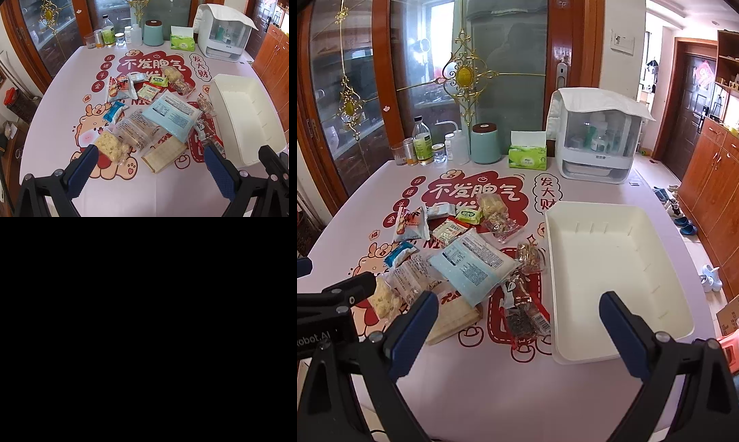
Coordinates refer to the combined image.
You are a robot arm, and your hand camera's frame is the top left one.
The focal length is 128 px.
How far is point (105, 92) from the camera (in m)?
0.452
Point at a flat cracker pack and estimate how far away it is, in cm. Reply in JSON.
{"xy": [165, 154], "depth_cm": 31.5}
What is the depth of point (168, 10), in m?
0.549
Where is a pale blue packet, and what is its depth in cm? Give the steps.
Pixel: (171, 114)
Endpoints: (152, 102), (192, 127)
Apparent size = √((192 − 152)² + (127 − 102)²) = 47 px
True size ≈ 13.9 cm
Depth = focal length × true size / apparent size = 128 × 13.9 / 47 = 37.9 cm
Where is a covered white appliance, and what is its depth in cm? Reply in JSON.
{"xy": [223, 33], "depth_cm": 46.4}
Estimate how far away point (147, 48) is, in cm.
62.6
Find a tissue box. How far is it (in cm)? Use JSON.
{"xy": [182, 41], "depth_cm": 57.6}
